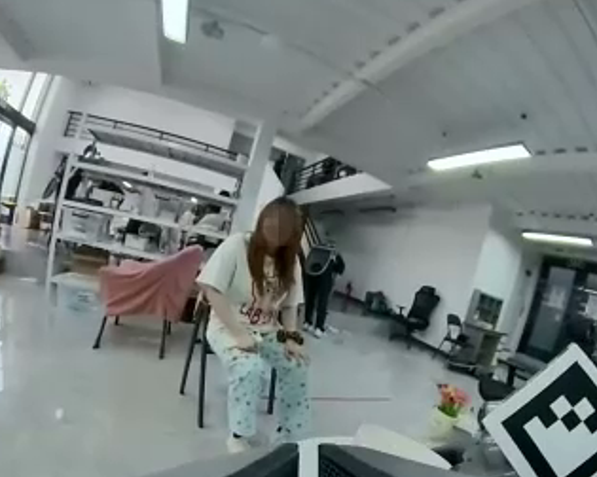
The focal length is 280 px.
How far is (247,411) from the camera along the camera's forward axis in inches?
38.59

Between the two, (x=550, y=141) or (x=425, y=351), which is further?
(x=425, y=351)

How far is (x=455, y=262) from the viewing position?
4574mm

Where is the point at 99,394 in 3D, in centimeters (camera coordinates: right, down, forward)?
(-108.8, 78.2, 120.4)

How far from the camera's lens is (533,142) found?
8.624 ft

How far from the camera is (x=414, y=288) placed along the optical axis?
499.7 centimetres

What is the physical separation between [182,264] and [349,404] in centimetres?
158.1

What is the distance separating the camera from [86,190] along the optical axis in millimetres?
2975

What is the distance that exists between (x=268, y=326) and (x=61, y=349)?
4.977 feet

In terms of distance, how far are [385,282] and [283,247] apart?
4550mm

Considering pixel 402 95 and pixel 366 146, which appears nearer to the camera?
pixel 402 95

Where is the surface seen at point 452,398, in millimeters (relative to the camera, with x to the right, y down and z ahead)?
(620, 611, 932)

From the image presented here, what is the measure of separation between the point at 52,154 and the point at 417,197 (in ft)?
24.034

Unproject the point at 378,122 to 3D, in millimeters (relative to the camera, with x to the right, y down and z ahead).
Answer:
(958, -1461, 3494)

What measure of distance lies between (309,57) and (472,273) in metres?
3.916

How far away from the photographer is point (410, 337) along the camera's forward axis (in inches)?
183.20

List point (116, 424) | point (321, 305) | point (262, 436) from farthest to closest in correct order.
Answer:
1. point (321, 305)
2. point (262, 436)
3. point (116, 424)

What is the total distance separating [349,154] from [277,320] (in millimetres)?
3562

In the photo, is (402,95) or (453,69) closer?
(453,69)

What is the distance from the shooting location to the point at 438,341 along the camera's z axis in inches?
172.67

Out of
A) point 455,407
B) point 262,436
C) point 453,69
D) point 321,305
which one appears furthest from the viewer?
point 321,305

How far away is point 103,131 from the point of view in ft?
9.259

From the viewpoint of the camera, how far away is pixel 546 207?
375.1 centimetres
